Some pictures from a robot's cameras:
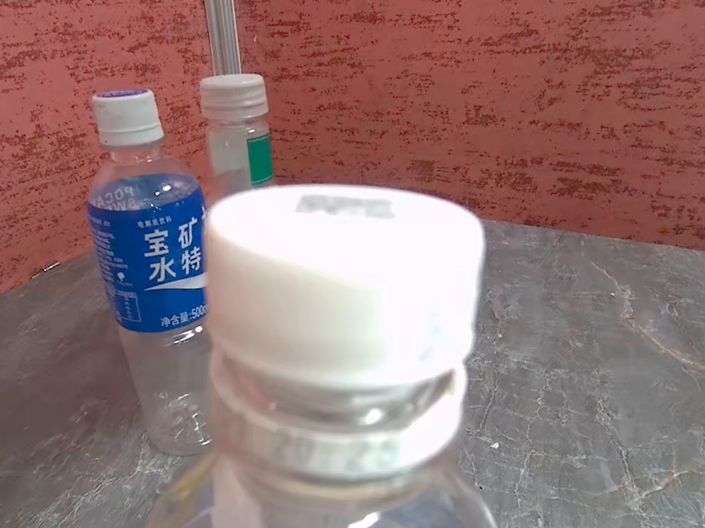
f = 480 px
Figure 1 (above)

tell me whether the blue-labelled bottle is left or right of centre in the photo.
Left
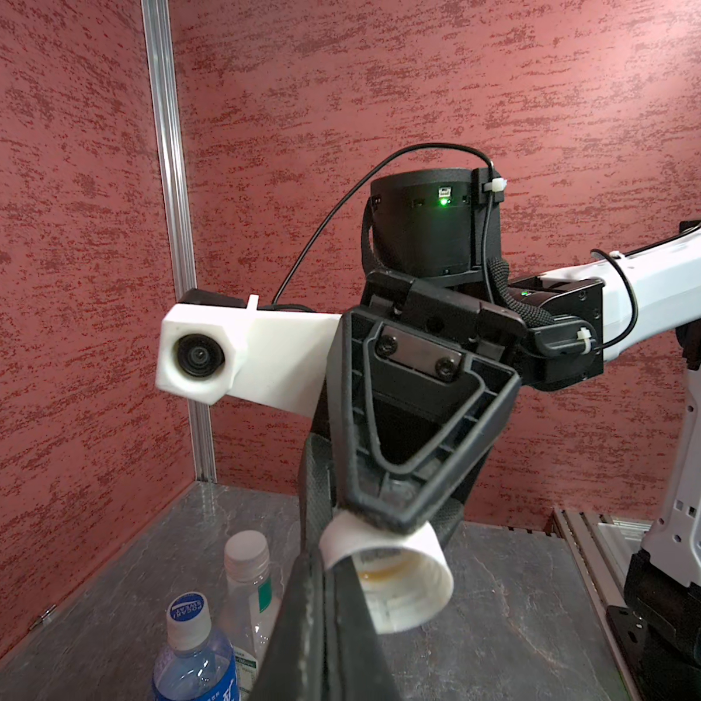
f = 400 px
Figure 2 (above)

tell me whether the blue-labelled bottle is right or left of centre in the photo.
Left
